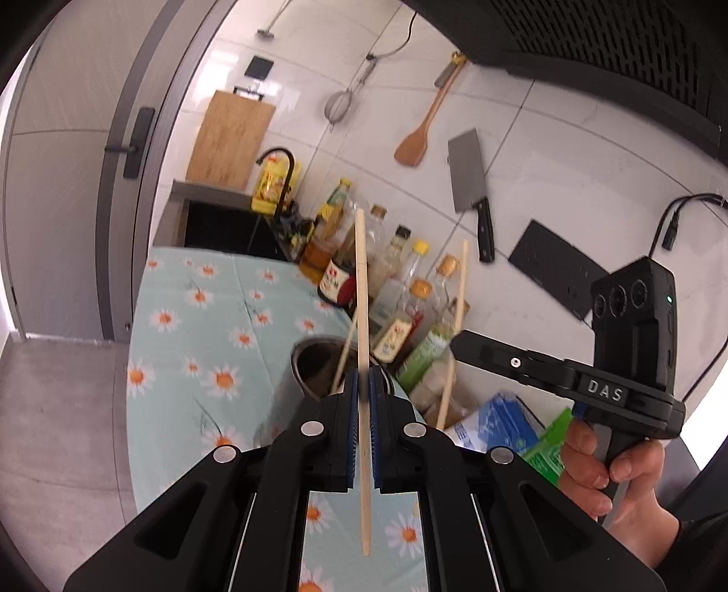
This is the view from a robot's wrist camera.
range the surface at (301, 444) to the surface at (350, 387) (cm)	3
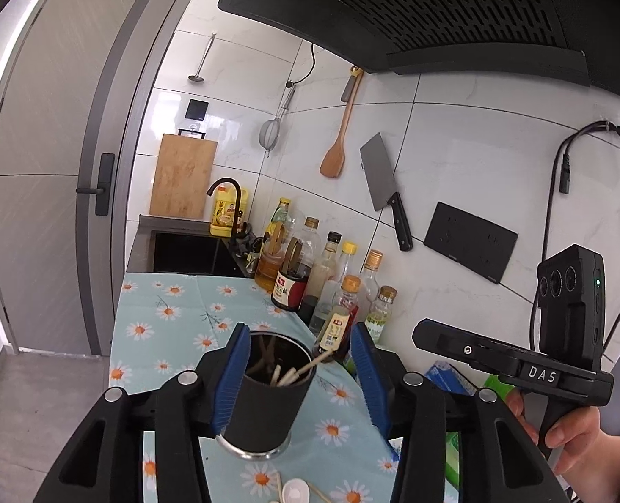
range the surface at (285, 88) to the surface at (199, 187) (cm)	61
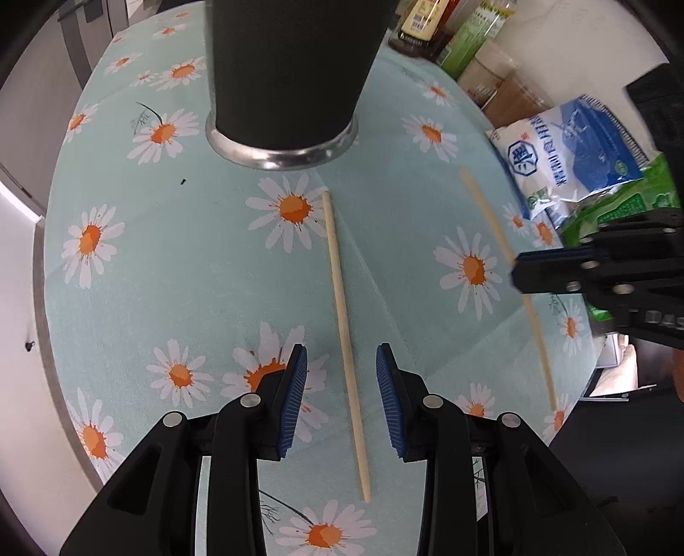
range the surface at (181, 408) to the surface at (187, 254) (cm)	9
